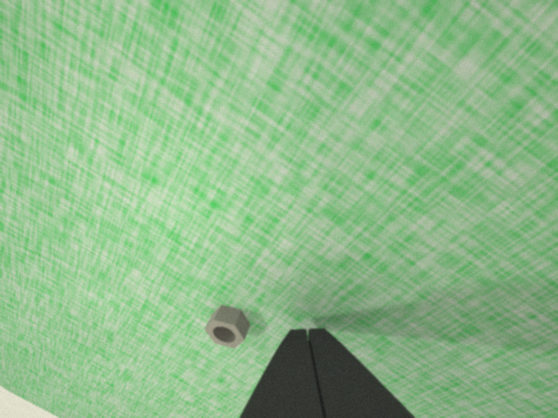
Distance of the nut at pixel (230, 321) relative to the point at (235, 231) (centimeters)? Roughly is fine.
5 cm
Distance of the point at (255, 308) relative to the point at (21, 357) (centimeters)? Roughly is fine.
24 cm
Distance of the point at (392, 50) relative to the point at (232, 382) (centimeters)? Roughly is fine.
20 cm
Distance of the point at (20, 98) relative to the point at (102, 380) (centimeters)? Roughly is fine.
22 cm
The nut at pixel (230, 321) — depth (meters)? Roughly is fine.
0.15 m
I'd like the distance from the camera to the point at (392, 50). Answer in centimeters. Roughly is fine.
9 cm
